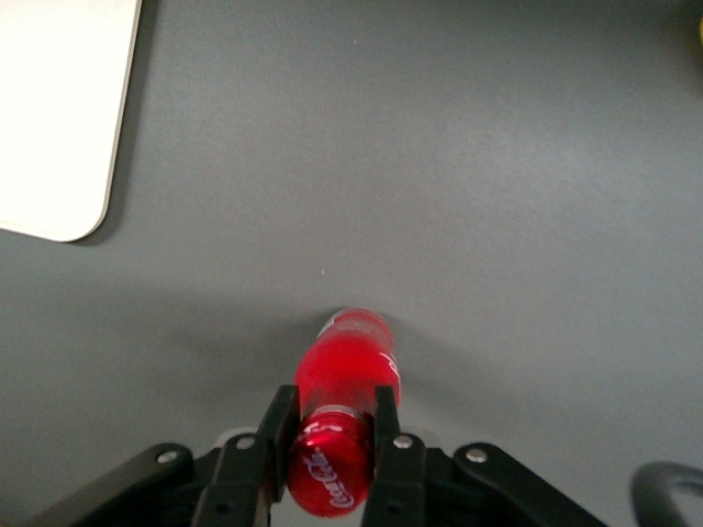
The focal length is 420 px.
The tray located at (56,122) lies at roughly 12.7 inches from the camera.
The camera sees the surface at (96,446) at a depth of 13.5 inches.
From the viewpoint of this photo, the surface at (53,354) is 13.3 inches away.
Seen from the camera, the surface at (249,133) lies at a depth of 12.5 inches.
